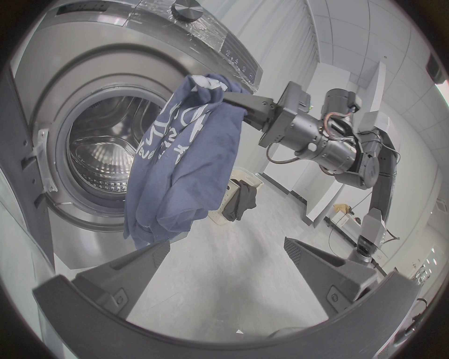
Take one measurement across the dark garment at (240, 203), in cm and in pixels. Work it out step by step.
Physical size: about 22.1 cm
Opposite edges: (235, 219), (248, 184)
Apparent size = sqrt((248 - 235)^2 + (219 - 184)^2) = 37 px
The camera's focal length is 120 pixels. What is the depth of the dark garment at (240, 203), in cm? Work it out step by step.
Distance = focal length * physical size / apparent size = 120 * 22.1 / 37 = 71.7 cm
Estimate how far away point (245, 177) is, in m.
1.049
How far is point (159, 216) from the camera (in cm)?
15.6
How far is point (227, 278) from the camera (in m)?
0.518
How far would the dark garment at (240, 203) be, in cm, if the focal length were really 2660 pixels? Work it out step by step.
Distance = focal length * physical size / apparent size = 2660 * 22.1 / 37 = 1588.8 cm
